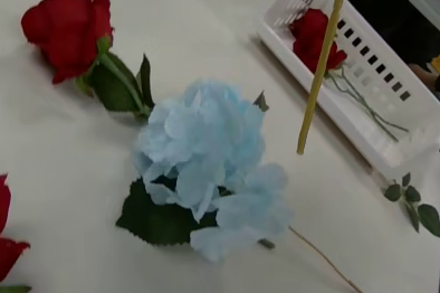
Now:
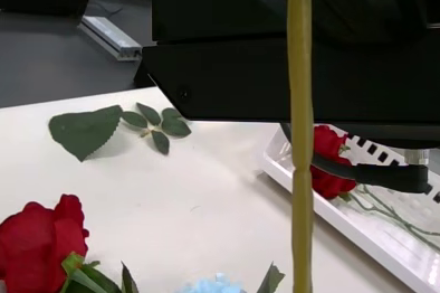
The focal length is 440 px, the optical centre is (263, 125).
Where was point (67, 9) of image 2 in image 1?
out of view
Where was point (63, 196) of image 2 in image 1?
out of view
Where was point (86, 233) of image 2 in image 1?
[112, 29]
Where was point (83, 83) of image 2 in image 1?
out of view
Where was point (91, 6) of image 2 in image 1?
out of view
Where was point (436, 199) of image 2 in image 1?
[402, 97]
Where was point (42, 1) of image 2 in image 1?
out of view
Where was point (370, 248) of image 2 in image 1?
[338, 117]
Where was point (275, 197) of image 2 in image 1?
[264, 59]
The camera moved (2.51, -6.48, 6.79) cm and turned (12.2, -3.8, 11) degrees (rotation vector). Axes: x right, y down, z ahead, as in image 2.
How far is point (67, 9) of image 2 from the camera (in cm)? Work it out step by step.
Same point in image 1: out of view, so can't triangulate
Depth by eye ~ 266.6 cm
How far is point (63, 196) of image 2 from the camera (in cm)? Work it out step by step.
Same point in image 1: out of view, so can't triangulate
Depth by eye ~ 34.5 cm
